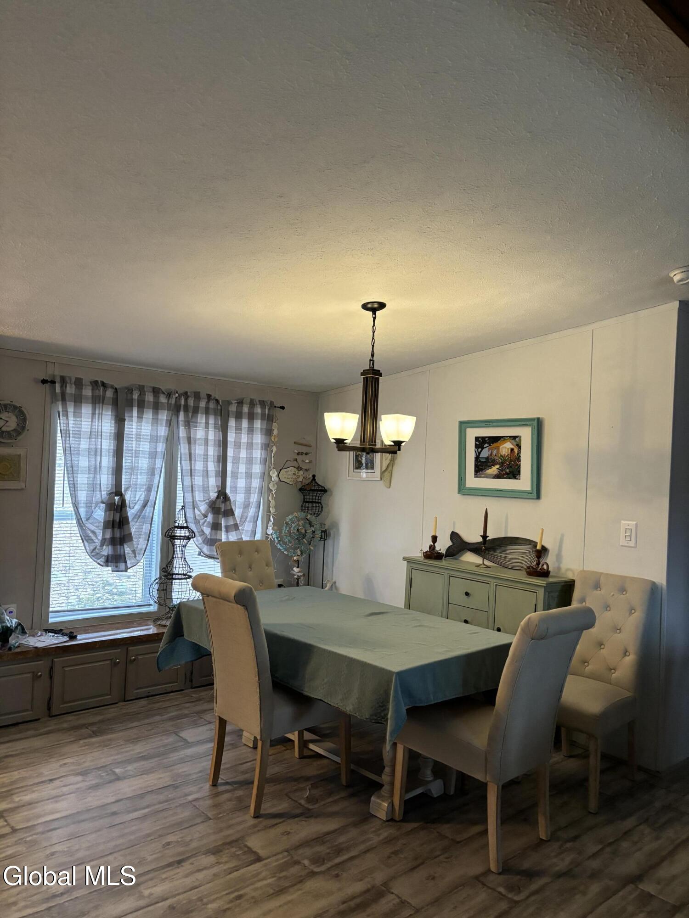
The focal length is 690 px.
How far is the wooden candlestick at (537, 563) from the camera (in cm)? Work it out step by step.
Opposite edges: (537, 546), (537, 577)
Physical size ≈ 18.0 cm
Apparent size = 577 - 546 = 31 px
Depth = focal length * physical size / apparent size = 690 * 18.0 / 31 = 400.6 cm
